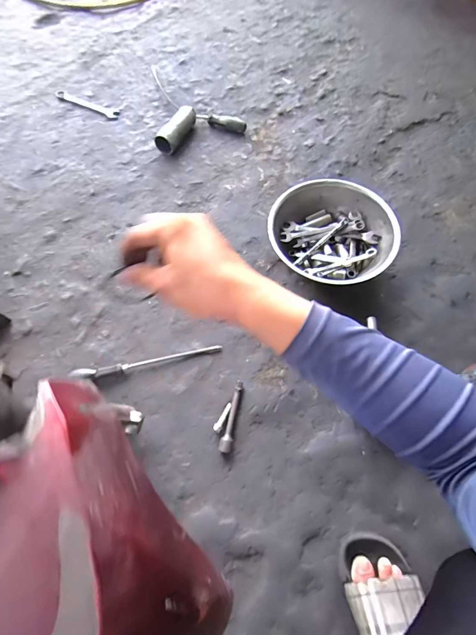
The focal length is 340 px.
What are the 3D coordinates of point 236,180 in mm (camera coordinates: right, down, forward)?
(-2, -341, 842)

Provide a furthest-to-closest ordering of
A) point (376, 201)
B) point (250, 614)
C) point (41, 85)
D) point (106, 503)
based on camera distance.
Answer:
point (41, 85), point (376, 201), point (250, 614), point (106, 503)

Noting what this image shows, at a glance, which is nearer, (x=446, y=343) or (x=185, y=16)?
(x=446, y=343)

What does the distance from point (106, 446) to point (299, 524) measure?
1.420 ft

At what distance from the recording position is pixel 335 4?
3.647ft

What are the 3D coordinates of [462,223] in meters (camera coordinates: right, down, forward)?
(0.534, -0.223, 0.802)

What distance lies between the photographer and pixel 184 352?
68.9cm

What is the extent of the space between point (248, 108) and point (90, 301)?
0.689m

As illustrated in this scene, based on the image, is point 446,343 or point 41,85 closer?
point 446,343

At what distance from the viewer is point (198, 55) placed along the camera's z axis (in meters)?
1.027

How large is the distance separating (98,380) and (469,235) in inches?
34.56

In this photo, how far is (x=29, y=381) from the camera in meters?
0.667

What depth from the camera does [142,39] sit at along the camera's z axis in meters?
1.050

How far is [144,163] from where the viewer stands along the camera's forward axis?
0.870 m

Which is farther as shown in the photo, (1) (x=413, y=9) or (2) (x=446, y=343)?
(1) (x=413, y=9)

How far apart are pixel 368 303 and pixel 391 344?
0.515m

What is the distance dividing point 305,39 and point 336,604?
1425mm

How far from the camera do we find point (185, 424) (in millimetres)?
632

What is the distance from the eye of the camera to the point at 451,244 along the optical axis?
0.783m

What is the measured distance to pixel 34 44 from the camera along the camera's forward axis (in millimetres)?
1044

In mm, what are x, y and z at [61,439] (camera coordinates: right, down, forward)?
(-125, 87, 242)

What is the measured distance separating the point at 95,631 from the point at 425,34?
61.38 inches

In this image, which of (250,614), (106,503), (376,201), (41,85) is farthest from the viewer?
(41,85)
